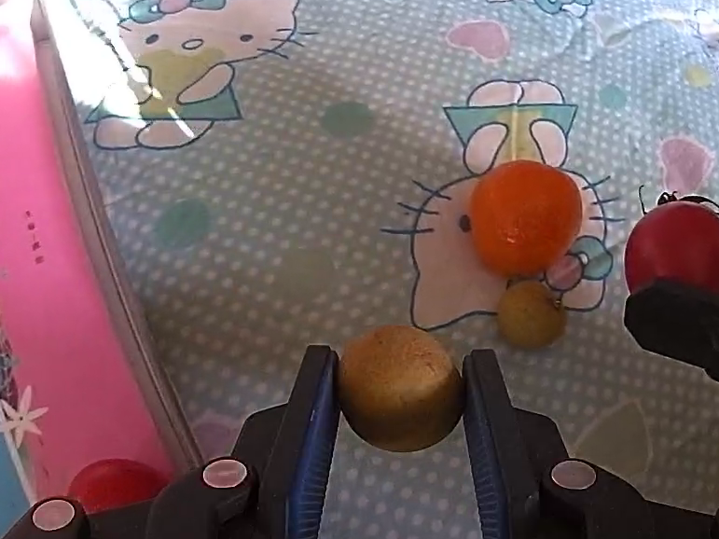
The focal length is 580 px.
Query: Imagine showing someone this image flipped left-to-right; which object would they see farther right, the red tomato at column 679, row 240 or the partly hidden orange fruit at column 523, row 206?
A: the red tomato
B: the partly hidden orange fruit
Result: B: the partly hidden orange fruit
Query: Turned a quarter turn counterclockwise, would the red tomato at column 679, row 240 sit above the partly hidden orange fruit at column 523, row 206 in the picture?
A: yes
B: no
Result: A: yes
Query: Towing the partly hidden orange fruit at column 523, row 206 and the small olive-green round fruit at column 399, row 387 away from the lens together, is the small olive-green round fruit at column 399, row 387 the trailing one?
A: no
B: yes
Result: B: yes
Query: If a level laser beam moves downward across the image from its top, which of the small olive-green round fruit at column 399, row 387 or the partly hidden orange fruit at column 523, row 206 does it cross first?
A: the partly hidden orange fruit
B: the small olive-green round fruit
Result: A: the partly hidden orange fruit
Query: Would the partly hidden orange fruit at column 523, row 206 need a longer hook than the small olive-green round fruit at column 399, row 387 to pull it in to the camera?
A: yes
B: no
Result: A: yes
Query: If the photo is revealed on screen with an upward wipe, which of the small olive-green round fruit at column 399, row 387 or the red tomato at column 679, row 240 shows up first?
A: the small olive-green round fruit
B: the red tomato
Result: A: the small olive-green round fruit
